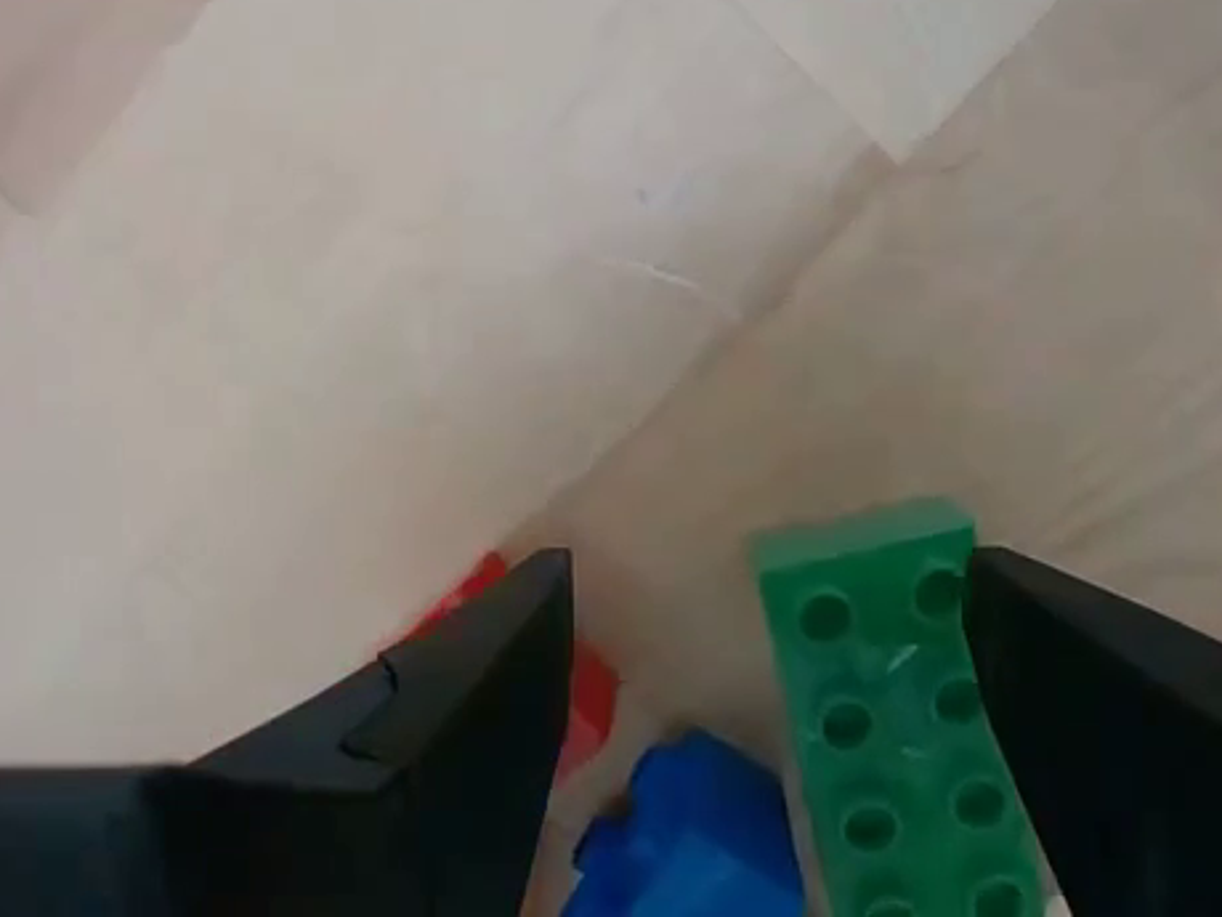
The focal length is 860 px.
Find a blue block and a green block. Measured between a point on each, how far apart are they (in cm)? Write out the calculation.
Blue block: at (689, 859), depth: about 12.5 cm
Green block: at (925, 841), depth: about 12.9 cm
Offset across the image: about 3.6 cm
Depth offset = 12.9 - 12.5 = 0.4 cm
Straight-line distance = sqrt(offset across the image^2 + depth offset^2) = sqrt(3.6^2 + 0.4^2) = 3.6 cm
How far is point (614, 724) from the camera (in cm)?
14.8
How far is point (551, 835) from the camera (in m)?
0.151
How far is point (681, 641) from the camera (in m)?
0.146
